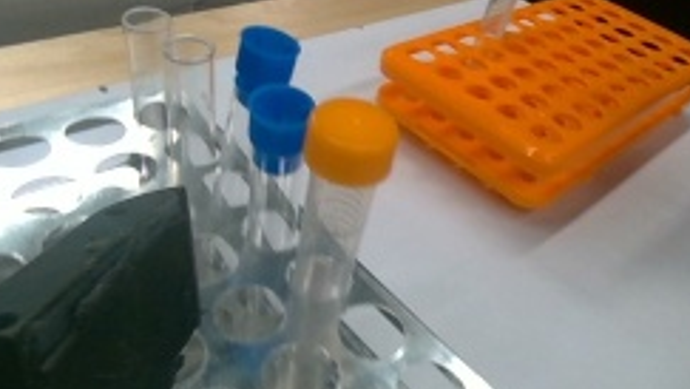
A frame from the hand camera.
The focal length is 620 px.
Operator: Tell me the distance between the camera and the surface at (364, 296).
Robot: roughly 177 millimeters
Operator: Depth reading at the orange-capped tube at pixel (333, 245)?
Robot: roughly 158 millimeters
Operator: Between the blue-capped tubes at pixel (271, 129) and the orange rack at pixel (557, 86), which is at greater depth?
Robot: the orange rack
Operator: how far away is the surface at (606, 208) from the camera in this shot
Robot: roughly 346 millimeters
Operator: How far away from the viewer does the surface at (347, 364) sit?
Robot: roughly 159 millimeters
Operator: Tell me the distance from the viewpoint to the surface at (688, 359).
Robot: roughly 268 millimeters
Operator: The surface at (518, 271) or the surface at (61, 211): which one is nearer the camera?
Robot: the surface at (61, 211)
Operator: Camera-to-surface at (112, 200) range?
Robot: roughly 194 millimeters
